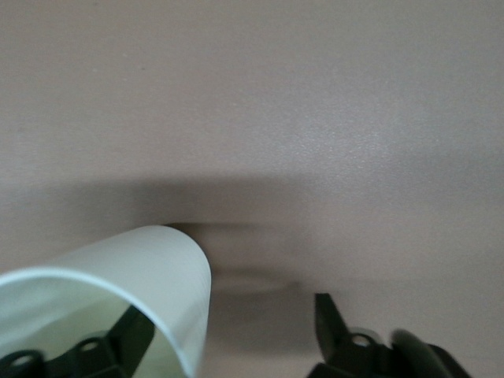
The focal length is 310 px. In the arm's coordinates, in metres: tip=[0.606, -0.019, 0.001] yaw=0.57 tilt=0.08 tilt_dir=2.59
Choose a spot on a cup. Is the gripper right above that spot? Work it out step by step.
Cup: pixel (119, 276)
Going straight down, the gripper lands at: (234, 298)
Offset right in the picture ≈ -0.028 m
Offset up in the picture ≈ 0.037 m
Picture right, in the arm's axes = (cos(yaw), sin(yaw)) = (cos(0.57), sin(0.57)) = (0.842, 0.540)
Picture up, in the arm's axes = (-sin(yaw), cos(yaw)) = (-0.540, 0.842)
Move = offset right * picture right + offset up * picture up = -0.028 * (0.842, 0.540) + 0.037 * (-0.540, 0.842) = (-0.044, 0.016) m
Target = tip + move = (0.606, -0.019) + (-0.044, 0.016) = (0.562, -0.003) m
Length of the move = sqrt((-0.044)^2 + 0.016^2) = 0.047 m
Lined up (within 0.02 m)? 0.047 >= 0.02, so no
